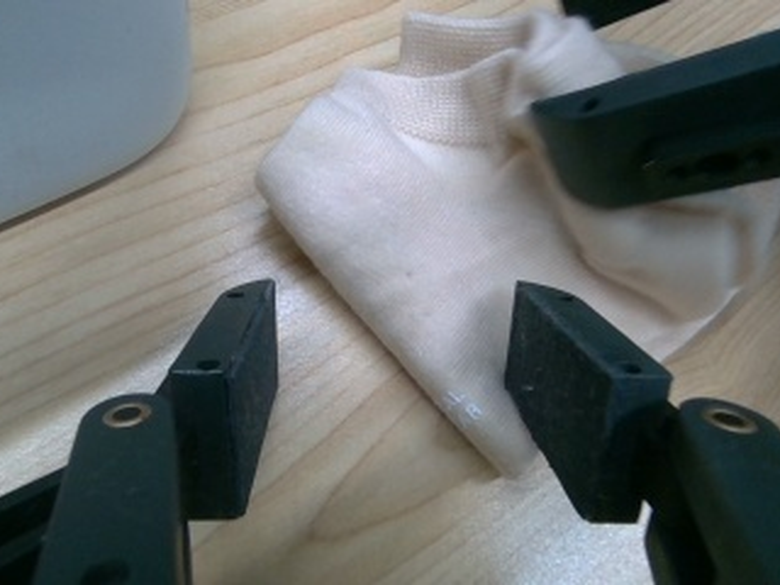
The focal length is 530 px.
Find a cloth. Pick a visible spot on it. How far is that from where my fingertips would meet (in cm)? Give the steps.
Where the fingertips would meet: at (389, 328), depth ≈ 11.4 cm
Cloth: at (410, 188), depth ≈ 10.4 cm
Ahead = object depth - fingertip depth = 10.4 - 11.4 = -1.0 cm
Right of the fingertips ≈ 0.4 cm
Down from the fingertips ≈ -2.8 cm
Distance = sqrt(ahead^2 + right^2 + down^2) = sqrt((-1.0)^2 + 0.4^2 + (-2.8)^2) = 3.0 cm
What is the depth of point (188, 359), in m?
0.069
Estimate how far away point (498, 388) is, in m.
0.096
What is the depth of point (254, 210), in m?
0.125
